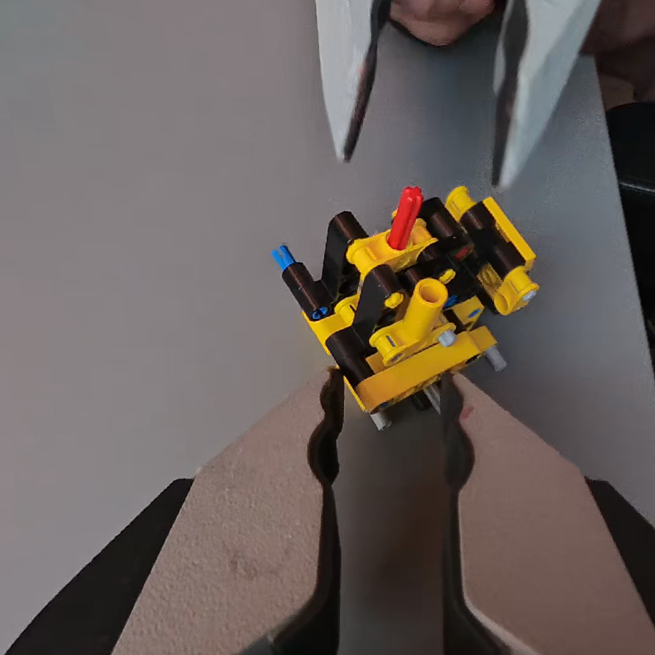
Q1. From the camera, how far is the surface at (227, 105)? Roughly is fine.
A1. 23 cm.

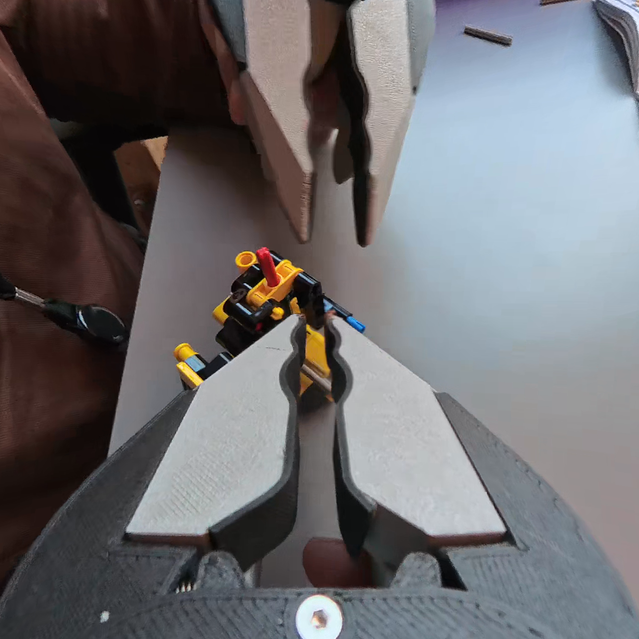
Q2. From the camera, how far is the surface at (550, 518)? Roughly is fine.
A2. 6 cm.

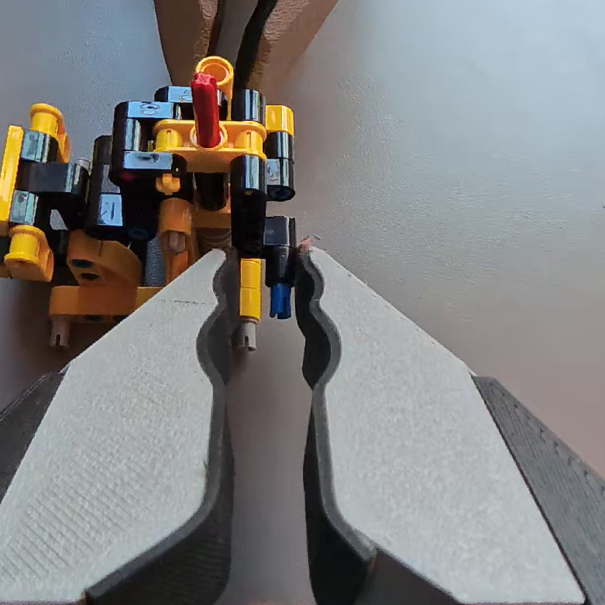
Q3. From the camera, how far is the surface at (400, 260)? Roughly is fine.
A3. 18 cm.

